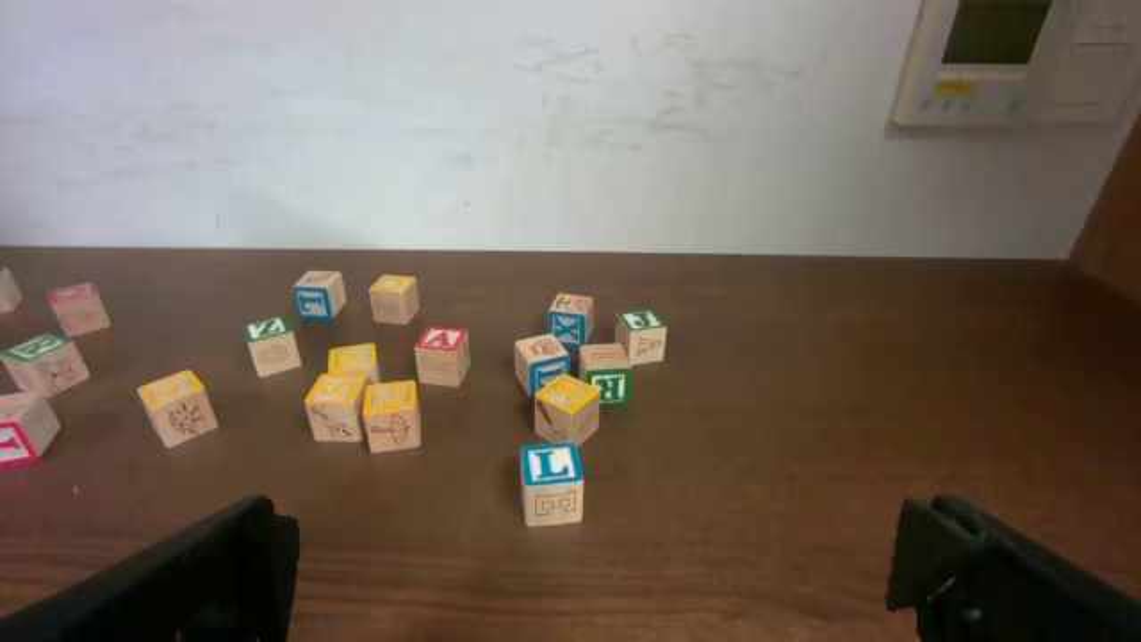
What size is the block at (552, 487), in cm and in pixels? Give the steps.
True size ~ 4.1 cm
Edge pixels: (550, 445), (555, 523)
Size in the image = sqrt((555 - 550)**2 + (523 - 445)**2) = 78 px
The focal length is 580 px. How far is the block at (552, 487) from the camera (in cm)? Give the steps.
Depth = focal length * true size / size in the image = 580 * 4.1 / 78 = 30.5 cm
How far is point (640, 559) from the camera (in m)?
0.290
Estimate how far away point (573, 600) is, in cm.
27.0
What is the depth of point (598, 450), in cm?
35.9
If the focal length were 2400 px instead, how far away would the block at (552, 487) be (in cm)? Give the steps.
Depth = focal length * true size / size in the image = 2400 * 4.1 / 78 = 126.2 cm
